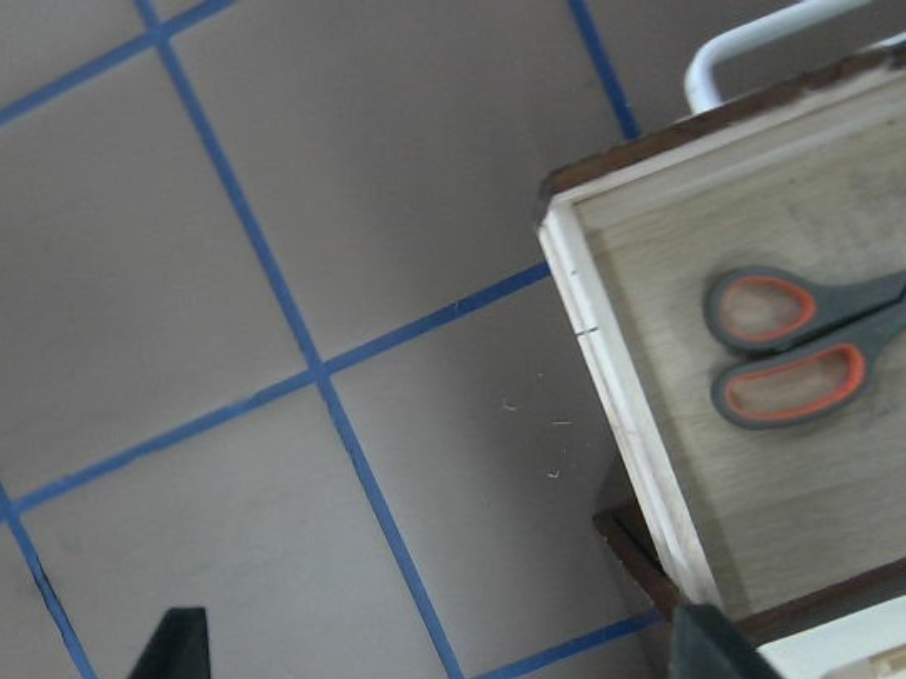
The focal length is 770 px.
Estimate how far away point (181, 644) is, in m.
0.131
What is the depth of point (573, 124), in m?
0.479
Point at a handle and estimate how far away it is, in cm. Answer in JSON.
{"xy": [763, 309], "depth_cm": 36.2}
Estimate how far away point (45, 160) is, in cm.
51.3
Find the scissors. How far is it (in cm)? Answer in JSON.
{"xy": [818, 334], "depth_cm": 36.3}
